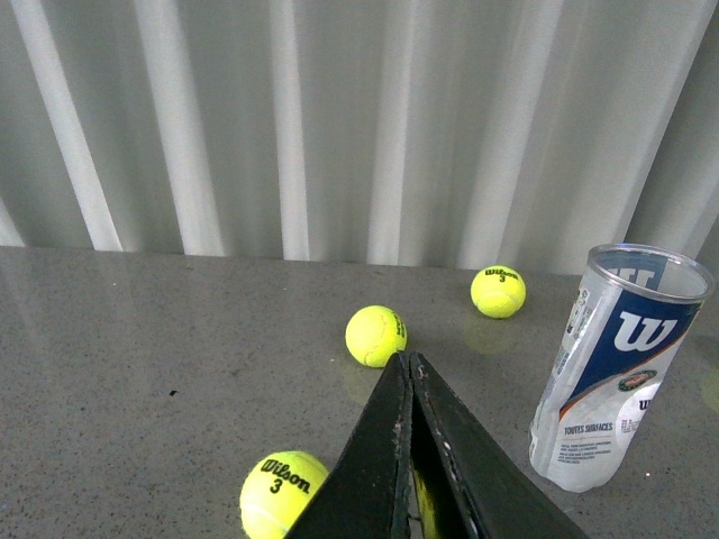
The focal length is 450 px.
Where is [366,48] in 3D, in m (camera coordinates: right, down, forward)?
(0.010, -0.281, 0.552)

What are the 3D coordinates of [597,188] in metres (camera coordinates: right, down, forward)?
(0.343, -0.127, 0.641)

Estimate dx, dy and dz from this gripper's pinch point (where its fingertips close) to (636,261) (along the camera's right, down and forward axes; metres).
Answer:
(0.198, -0.033, 0.229)

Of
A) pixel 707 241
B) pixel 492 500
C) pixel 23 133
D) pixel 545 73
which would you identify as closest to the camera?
pixel 492 500

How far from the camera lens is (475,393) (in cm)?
47.7

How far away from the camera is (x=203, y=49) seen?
1.793ft

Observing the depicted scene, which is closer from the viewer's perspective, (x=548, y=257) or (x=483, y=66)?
(x=483, y=66)

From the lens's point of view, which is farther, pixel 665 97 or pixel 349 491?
pixel 665 97

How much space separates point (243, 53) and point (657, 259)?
51.5 centimetres

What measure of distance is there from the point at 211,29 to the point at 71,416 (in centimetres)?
45.8

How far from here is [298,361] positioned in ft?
1.65

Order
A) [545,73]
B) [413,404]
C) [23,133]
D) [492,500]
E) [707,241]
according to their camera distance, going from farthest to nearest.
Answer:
[707,241] > [23,133] > [545,73] > [413,404] > [492,500]

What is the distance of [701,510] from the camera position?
0.37 m

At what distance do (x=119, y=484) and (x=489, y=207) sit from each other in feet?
1.82

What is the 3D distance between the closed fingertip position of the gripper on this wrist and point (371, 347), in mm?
374

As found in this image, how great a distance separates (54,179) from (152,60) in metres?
0.27

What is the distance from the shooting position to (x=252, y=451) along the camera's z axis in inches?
15.60

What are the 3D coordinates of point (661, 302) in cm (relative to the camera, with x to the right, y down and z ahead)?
(18.4, 1.6, 27.1)

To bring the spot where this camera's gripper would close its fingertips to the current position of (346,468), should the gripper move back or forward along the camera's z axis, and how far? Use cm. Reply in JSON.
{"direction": "back", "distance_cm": 3.7}

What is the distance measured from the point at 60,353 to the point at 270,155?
356mm

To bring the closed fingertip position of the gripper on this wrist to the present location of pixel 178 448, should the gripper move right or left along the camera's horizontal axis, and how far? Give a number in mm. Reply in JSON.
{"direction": "left", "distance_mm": 169}

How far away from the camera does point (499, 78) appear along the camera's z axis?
56.8cm

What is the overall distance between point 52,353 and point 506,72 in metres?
0.63

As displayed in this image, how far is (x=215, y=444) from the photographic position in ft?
1.31

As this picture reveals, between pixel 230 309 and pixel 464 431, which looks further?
pixel 230 309

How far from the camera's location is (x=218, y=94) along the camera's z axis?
0.58 metres

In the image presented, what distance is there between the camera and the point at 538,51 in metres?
0.54
